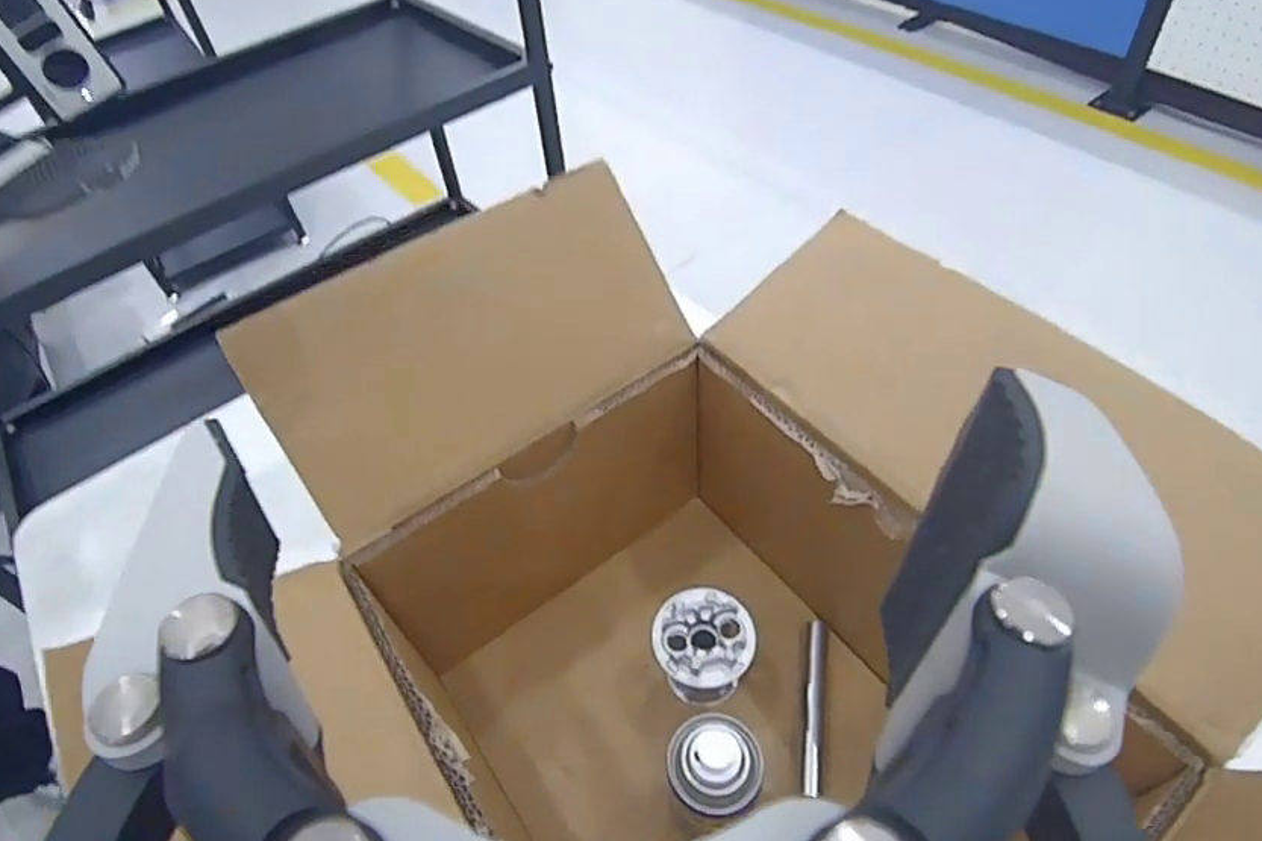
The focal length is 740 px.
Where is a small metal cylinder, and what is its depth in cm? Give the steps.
Position in the image: (715, 762)
Endpoints: (670, 780), (760, 751)
Apparent size = √((760 - 670)² + (780 - 751)²) = 95 px
True size ≈ 4.2 cm
Distance = focal length × true size / apparent size = 740 × 4.2 / 95 = 32.7 cm
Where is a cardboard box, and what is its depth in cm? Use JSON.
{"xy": [506, 418], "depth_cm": 38.3}
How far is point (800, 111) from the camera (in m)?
2.049
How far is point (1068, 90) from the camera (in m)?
2.020
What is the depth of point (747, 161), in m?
1.895
